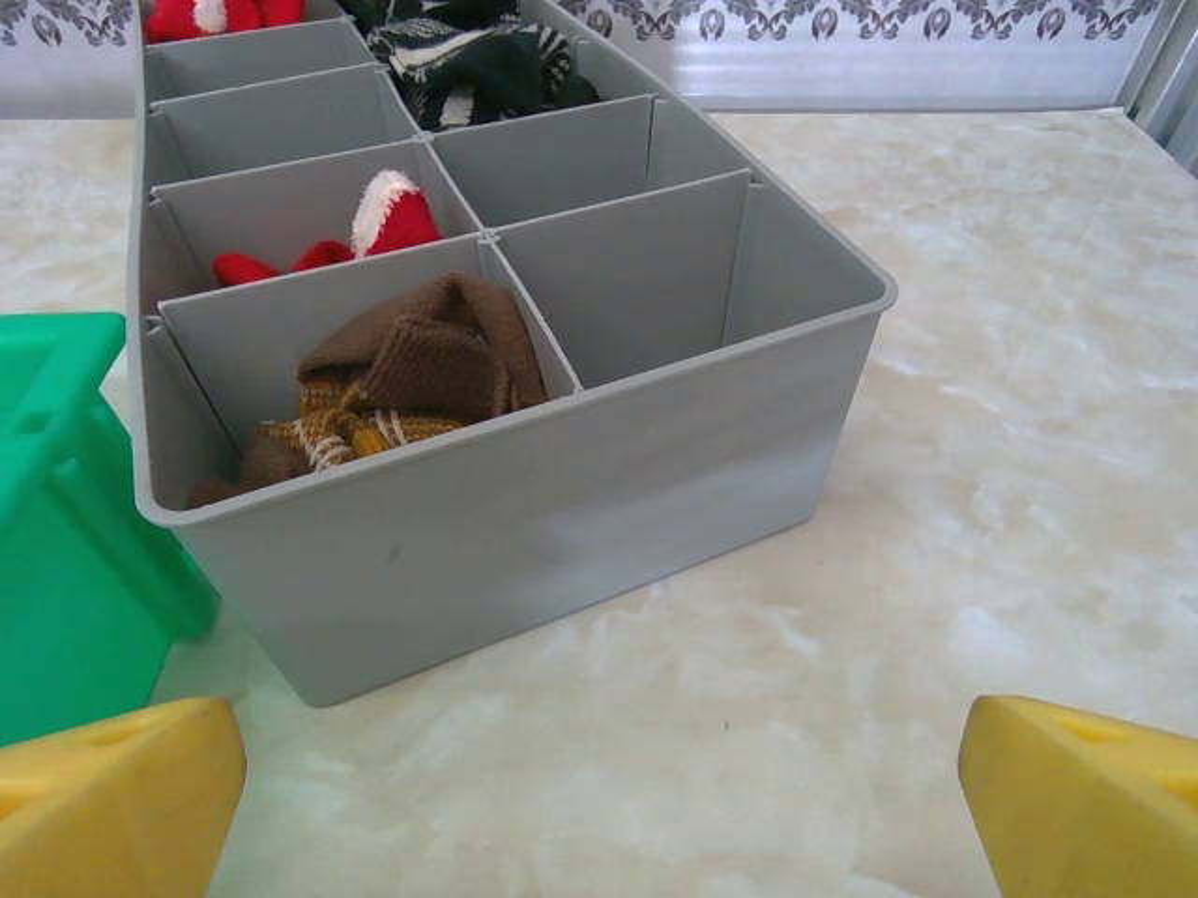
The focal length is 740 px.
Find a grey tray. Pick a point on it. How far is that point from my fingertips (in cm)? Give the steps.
Where the fingertips would meet: pixel (604, 735), depth: about 9.3 cm
Grey tray: pixel (701, 313), depth: about 22.3 cm
Forward = object depth - fingertip depth = 22.3 - 9.3 = 13.0 cm
Right of the fingertips: about 3.0 cm
Down from the fingertips: about -7.9 cm
Total distance = sqrt(forward^2 + right^2 + down^2) = sqrt(13.0^2 + 3.0^2 + (-7.9)^2) = 15.5 cm
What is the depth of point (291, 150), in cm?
25.7
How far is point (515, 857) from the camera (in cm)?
15.8
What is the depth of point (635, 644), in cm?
19.2
